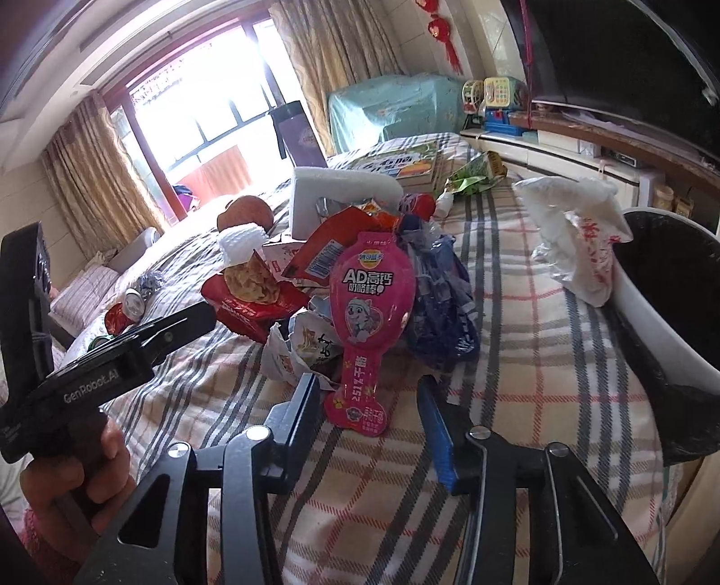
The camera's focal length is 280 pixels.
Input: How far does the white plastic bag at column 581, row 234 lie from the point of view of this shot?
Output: The white plastic bag at column 581, row 234 sits 12.6 cm from the camera.
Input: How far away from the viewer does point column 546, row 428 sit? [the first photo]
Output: By my estimate, point column 546, row 428 is 10.3 cm from the camera.
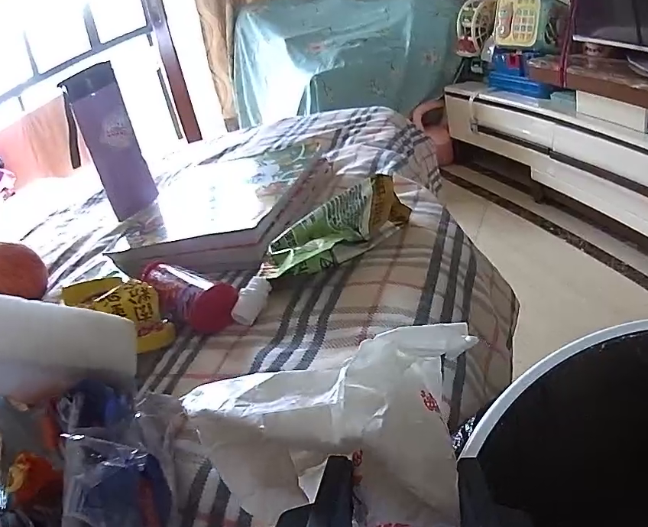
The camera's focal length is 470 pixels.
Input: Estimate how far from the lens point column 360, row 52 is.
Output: The camera is separated from point column 360, row 52 by 161.5 cm.
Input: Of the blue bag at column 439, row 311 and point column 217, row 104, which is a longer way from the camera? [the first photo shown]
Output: Seen from the camera, of the blue bag at column 439, row 311 and point column 217, row 104 the further one is point column 217, row 104.
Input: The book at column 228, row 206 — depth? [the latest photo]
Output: The range from the camera to the book at column 228, row 206 is 38.4 cm.
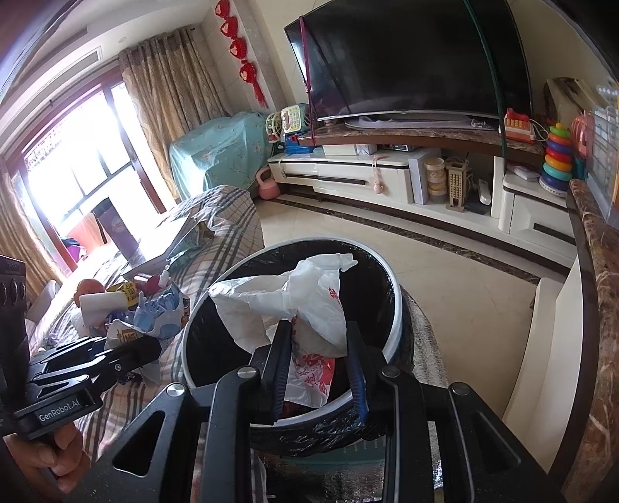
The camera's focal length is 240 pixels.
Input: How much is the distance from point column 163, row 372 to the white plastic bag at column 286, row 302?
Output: Point column 163, row 372 and the white plastic bag at column 286, row 302 are 21.5 cm apart.
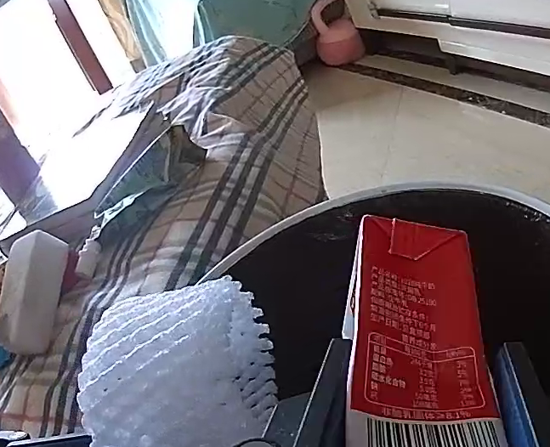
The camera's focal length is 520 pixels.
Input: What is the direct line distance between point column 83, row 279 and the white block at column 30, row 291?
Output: Between point column 83, row 279 and the white block at column 30, row 291, the distance is 6.1 cm.
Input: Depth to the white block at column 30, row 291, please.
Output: The white block at column 30, row 291 has a depth from the camera of 32.6 cm.
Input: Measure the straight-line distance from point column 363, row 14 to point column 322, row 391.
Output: A string stretched from point column 363, row 14 to point column 322, row 391 would measure 171.6 cm.
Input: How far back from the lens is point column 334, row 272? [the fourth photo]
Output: The camera is separated from point column 334, row 272 by 26.4 cm.
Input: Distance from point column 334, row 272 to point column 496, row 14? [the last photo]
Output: Between point column 496, row 14 and point column 334, row 272, the distance is 108.3 cm.
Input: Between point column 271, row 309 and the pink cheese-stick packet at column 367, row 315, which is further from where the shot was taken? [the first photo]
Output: Between the pink cheese-stick packet at column 367, row 315 and point column 271, row 309, the one lying at greater depth is point column 271, row 309.
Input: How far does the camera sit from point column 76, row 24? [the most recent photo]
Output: Point column 76, row 24 lies at roughly 245.0 cm from the camera.
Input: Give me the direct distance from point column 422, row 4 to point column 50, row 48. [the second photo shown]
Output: From point column 422, row 4 to point column 50, row 48 it is 316.1 cm.
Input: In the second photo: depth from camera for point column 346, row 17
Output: Relative to the camera, point column 346, row 17 sits at a depth of 174.6 cm.
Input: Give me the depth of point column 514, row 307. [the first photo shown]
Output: Along the camera's viewing axis, point column 514, row 307 is 16.3 cm out.
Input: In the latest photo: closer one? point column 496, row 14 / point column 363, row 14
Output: Comparing point column 496, row 14 and point column 363, row 14, the smaller distance from the camera belongs to point column 496, row 14.
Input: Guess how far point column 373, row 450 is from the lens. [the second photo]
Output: In camera coordinates, point column 373, row 450 has a depth of 9.4 cm.
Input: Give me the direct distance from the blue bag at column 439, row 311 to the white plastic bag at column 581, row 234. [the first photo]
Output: The segment joining the blue bag at column 439, row 311 and the white plastic bag at column 581, row 234 has a length of 10.5 cm.
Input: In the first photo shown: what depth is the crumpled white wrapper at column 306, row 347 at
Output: In camera coordinates, the crumpled white wrapper at column 306, row 347 has a depth of 14.6 cm.
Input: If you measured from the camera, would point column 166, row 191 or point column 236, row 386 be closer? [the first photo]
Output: Looking at point column 166, row 191 and point column 236, row 386, what sits nearer the lens is point column 236, row 386.
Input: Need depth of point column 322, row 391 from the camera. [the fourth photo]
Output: Measured from the camera, point column 322, row 391 is 9.8 cm away.
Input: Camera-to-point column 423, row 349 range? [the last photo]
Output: Seen from the camera, point column 423, row 349 lies at a depth of 10.7 cm.
